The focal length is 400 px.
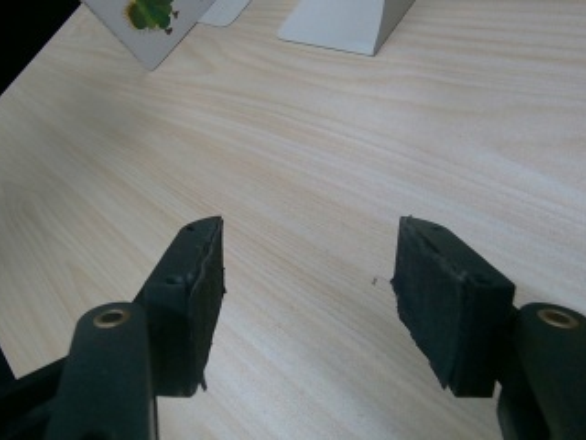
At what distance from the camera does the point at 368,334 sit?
0.165 m

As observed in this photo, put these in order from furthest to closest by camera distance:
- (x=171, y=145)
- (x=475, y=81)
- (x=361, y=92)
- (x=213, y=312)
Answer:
1. (x=171, y=145)
2. (x=361, y=92)
3. (x=475, y=81)
4. (x=213, y=312)

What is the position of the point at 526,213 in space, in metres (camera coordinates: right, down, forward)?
(0.093, -0.003, 0.162)

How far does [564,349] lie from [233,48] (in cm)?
28.7

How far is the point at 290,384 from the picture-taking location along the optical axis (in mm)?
168

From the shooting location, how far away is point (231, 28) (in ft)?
1.003

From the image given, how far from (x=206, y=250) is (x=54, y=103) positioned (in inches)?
15.00

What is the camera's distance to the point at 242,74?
27.5 centimetres

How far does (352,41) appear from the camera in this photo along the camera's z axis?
9.60 inches

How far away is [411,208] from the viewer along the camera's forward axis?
18.2cm

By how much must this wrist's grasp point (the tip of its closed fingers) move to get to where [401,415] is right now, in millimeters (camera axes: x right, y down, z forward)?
(36, 65, 35)

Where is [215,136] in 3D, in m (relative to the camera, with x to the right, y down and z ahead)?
(-0.051, -0.054, 0.258)

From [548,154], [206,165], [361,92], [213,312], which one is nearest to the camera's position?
[213,312]

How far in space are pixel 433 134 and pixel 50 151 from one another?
0.315 metres

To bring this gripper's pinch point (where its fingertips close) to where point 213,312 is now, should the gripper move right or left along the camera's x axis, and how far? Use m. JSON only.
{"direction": "left", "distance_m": 0.021}

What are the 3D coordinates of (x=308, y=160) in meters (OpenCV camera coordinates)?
(0.008, -0.032, 0.218)

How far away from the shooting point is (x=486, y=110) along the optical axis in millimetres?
189

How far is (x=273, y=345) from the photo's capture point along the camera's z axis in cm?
17.9

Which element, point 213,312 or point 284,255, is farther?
point 284,255

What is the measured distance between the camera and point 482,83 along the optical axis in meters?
0.196

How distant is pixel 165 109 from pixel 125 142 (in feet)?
0.131

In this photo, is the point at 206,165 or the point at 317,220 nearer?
the point at 317,220

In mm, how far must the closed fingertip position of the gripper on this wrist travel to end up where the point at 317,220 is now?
87

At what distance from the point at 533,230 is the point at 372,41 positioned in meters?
0.143

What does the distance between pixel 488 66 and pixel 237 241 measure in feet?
0.504

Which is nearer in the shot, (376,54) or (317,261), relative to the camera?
(317,261)

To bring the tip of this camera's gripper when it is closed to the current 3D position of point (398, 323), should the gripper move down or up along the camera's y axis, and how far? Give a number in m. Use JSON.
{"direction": "down", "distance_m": 0.035}
